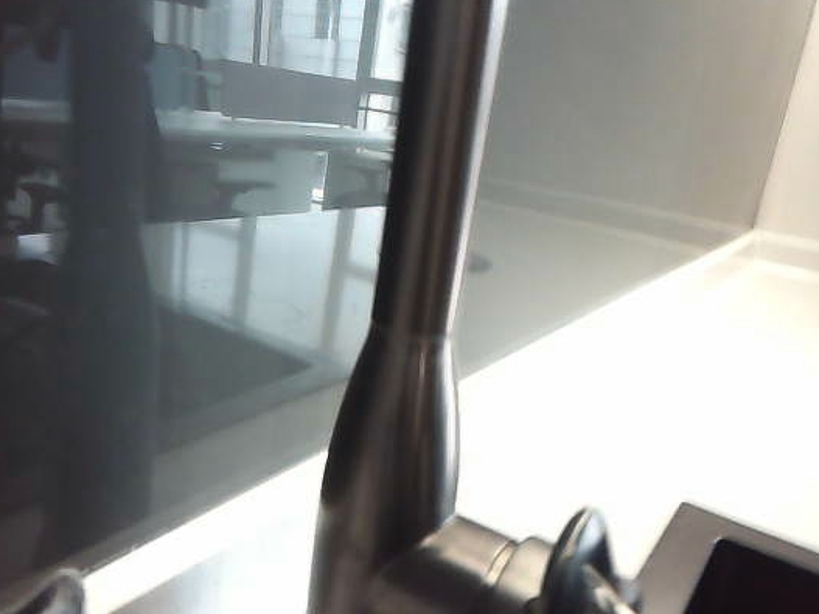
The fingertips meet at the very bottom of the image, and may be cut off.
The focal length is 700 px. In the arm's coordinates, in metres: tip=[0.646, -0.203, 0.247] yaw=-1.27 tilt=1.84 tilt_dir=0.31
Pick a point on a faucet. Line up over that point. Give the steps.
Faucet: pixel (417, 583)
Going straight down, the gripper lands: below the image
Gap right in the image ≈ 0.018 m
Gap up in the image ≈ 0.080 m
Image right, in the arm's axes = (cos(yaw), sin(yaw)) = (cos(-1.27), sin(-1.27)) = (0.296, -0.955)
Image up, in the arm's axes = (-sin(yaw), cos(yaw)) = (0.955, 0.296)
Move = gap right × image right + gap up × image up = 0.018 × (0.296, -0.955) + 0.080 × (0.955, 0.296) = (0.082, 0.006) m
New position = tip + move = (0.646, -0.203) + (0.082, 0.006) = (0.728, -0.197) m
Length of the move = √(0.082² + 0.006²) = 0.082 m
Already lined up (within 0.02 m)? 0.082 ≥ 0.02, so no
